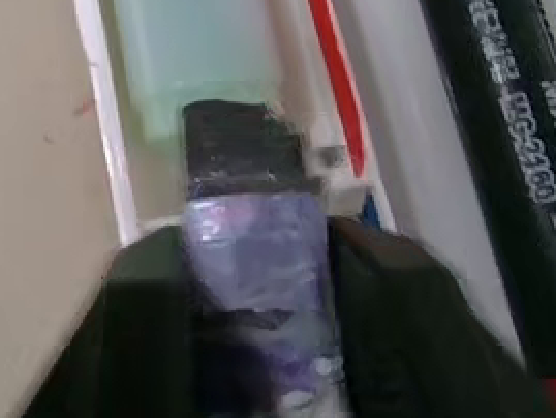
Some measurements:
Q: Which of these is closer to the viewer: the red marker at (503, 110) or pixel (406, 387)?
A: pixel (406, 387)
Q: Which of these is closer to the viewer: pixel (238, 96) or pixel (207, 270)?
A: pixel (207, 270)
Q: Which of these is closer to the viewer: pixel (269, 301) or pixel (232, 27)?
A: pixel (269, 301)
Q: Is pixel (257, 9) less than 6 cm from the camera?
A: no
